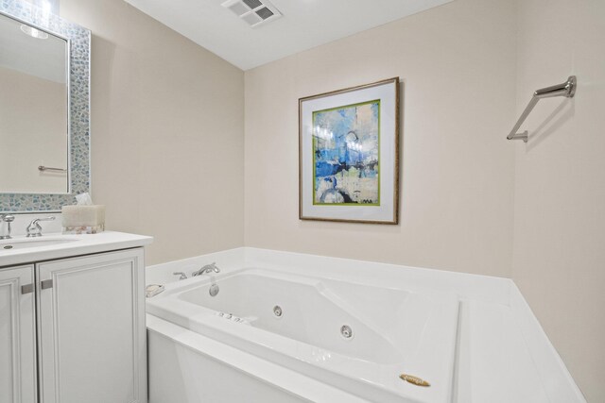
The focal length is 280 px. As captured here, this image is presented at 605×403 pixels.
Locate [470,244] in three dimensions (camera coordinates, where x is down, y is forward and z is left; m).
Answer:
(0.26, 1.66, -1.01)

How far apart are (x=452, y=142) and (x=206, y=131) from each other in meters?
1.79

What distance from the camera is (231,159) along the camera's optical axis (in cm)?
246

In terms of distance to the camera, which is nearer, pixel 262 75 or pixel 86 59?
pixel 86 59

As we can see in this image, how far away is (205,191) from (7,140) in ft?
3.71

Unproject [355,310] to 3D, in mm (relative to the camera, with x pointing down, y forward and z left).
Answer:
(709, 1787, -345)

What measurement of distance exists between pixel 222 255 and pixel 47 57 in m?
1.66

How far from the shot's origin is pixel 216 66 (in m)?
2.31

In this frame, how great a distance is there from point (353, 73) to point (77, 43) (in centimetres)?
169

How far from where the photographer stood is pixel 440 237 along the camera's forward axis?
1740mm

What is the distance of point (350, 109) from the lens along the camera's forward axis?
2016 mm

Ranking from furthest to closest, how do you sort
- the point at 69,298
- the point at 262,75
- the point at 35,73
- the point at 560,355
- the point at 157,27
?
the point at 262,75 → the point at 157,27 → the point at 35,73 → the point at 69,298 → the point at 560,355

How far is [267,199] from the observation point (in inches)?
97.3

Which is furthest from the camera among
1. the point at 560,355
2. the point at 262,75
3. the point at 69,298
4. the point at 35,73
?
the point at 262,75

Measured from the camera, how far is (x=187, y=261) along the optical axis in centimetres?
209

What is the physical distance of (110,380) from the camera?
1196 millimetres

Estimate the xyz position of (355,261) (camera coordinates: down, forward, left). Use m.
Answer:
(0.44, 2.03, -0.39)

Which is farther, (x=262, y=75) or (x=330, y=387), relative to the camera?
(x=262, y=75)

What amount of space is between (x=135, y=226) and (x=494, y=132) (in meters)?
2.26

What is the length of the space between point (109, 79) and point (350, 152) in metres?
1.60

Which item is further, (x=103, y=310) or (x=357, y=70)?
(x=357, y=70)

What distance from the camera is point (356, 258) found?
6.69ft

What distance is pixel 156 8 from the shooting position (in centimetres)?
181
